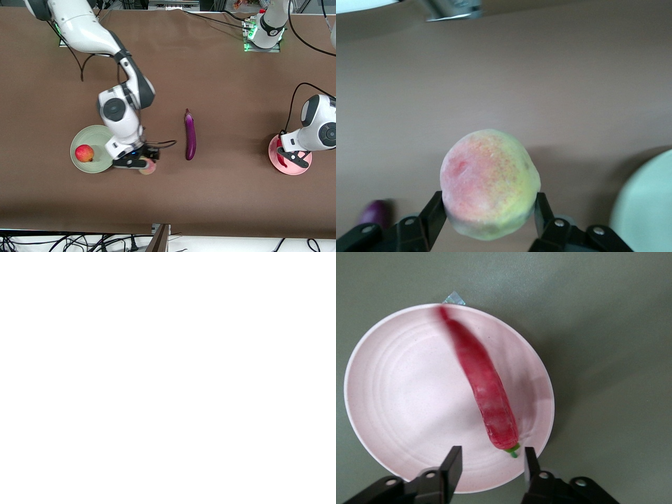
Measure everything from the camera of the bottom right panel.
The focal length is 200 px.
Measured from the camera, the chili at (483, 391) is 7.0 inches away.
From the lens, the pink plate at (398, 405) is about 8.3 inches away.
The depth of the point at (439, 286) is 7.1 inches.
